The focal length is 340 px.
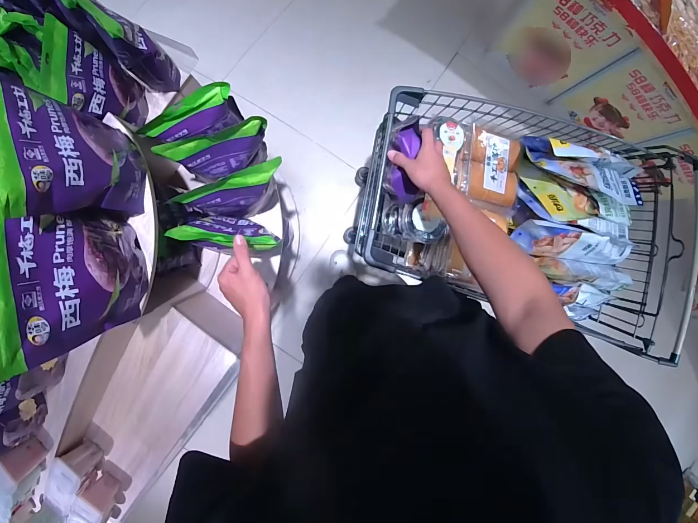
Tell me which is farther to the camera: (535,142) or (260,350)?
(535,142)

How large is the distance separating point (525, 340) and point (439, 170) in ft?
1.055

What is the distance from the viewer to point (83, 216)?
12.48 inches

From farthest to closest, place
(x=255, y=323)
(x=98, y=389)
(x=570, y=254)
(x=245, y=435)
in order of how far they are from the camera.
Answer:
(x=570, y=254)
(x=98, y=389)
(x=255, y=323)
(x=245, y=435)

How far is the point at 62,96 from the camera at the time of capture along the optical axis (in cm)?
31.2

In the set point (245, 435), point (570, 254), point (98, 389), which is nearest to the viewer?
point (245, 435)

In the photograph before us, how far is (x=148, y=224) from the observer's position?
43.9 centimetres

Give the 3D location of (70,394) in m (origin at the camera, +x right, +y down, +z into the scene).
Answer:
(-0.498, 0.255, 0.437)

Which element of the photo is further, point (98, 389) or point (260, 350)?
point (98, 389)

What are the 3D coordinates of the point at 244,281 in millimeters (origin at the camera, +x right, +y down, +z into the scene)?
(-145, 29, 463)

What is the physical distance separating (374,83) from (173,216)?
42.37 inches

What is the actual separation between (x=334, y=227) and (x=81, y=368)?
1048 millimetres

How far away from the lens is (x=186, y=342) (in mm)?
594

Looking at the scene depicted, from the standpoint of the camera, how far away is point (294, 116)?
1.304 m

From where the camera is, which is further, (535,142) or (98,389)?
(535,142)

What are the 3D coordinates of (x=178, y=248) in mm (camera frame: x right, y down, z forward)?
(-348, -26, 641)

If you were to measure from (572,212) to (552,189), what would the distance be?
0.233 feet

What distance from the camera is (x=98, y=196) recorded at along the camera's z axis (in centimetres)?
31.9

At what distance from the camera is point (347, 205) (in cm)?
134.4

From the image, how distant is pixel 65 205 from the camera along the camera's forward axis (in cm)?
26.1

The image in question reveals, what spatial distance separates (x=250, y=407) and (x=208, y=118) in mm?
497

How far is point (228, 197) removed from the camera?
1.878 feet

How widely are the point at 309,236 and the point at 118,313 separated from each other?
1.012 meters
